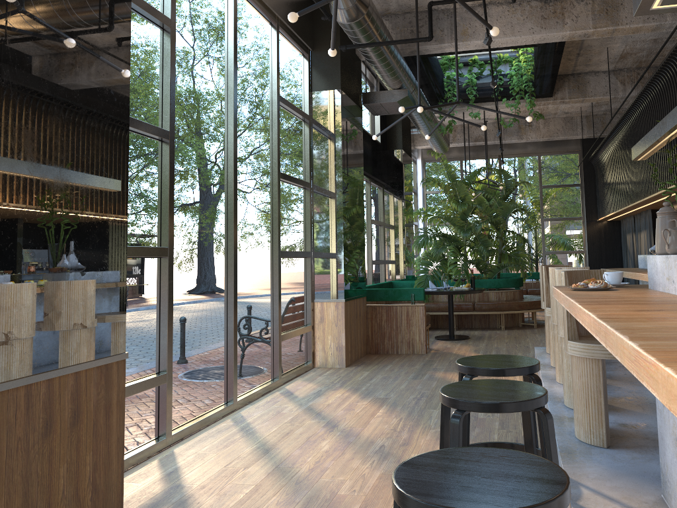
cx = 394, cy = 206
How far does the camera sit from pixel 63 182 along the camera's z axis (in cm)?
261

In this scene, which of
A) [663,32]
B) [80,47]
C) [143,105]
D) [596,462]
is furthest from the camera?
[663,32]

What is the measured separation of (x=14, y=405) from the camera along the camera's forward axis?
2305 millimetres

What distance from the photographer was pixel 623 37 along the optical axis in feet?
28.8

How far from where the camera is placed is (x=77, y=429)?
103 inches

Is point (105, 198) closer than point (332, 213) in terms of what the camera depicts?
Yes

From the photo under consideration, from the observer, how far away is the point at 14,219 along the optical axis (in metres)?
2.35

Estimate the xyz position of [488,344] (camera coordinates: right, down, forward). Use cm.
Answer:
(132, 193, 824)

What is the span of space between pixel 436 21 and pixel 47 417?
6.45m

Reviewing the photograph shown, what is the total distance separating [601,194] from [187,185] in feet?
35.4

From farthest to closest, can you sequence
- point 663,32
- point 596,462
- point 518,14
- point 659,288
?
point 663,32 > point 518,14 > point 596,462 > point 659,288

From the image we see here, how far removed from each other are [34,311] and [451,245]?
852cm

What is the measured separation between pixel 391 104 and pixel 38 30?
18.9ft

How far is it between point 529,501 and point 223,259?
409cm

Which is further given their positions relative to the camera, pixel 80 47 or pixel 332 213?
pixel 332 213

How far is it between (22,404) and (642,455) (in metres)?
2.95

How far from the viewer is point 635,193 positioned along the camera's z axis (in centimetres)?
966

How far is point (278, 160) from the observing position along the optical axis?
6.04 meters

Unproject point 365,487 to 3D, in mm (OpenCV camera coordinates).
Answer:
(-154, 1503, 3144)

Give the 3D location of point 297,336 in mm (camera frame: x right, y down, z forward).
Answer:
(-1076, 1432, 6504)

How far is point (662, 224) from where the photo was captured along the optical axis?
2.55 m

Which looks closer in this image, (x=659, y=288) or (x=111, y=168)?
(x=659, y=288)

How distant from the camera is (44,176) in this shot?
2.51m
